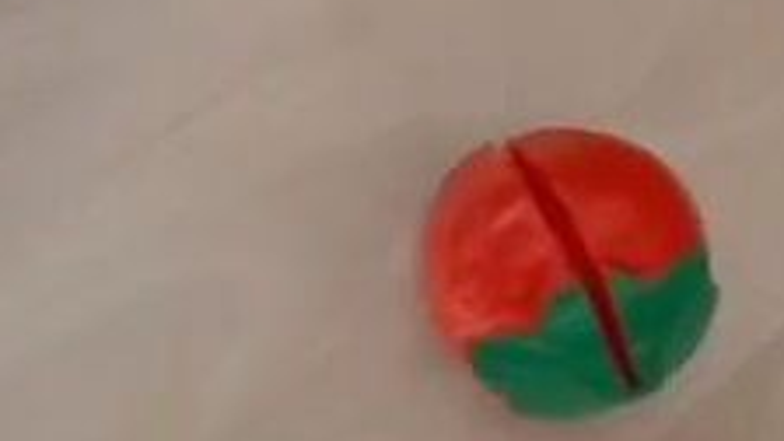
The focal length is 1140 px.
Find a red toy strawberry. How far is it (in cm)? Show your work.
Location: (568, 274)
Opposite edges: (525, 134), (608, 405)
Span in the image = sqrt((608 - 525)^2 + (405 - 134)^2) = 283 px
Actual span ≈ 4.2 cm
Distance from the camera = focal length * actual span / span in the image = 1140 * 4.2 / 283 = 16.9 cm
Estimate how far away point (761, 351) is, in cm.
20.1
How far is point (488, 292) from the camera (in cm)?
16.1
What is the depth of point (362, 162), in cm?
19.6
